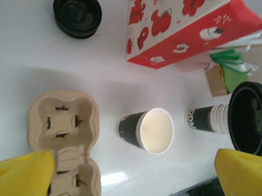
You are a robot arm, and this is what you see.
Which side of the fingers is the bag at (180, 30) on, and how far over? Looks like 3.2 in to the right.
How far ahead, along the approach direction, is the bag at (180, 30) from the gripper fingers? Looks like 9.1 in.
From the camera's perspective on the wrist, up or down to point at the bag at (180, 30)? Needs to go up.
